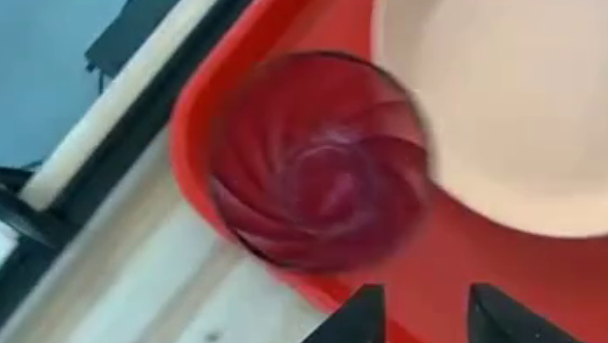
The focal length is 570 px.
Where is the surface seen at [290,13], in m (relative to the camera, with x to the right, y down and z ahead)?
(-0.007, -0.105, 0.391)

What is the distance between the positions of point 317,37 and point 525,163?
165 mm

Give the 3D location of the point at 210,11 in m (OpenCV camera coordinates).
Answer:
(-0.059, -0.103, 0.386)

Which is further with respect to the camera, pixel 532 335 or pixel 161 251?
pixel 161 251

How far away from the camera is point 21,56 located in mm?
1304

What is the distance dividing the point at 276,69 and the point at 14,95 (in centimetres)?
121.8

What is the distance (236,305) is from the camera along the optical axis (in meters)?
0.38

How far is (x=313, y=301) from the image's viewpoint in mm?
364

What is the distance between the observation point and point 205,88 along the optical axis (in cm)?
37.4

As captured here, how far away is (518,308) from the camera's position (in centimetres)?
8.7

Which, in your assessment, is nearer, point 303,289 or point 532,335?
point 532,335

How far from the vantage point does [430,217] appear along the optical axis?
37.9 centimetres

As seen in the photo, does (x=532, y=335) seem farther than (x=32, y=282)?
No

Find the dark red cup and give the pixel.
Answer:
(320, 156)

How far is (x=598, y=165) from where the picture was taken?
36.7cm

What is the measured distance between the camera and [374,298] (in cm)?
9.5

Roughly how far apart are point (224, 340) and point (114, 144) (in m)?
0.15

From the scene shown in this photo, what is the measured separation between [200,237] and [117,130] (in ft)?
0.28
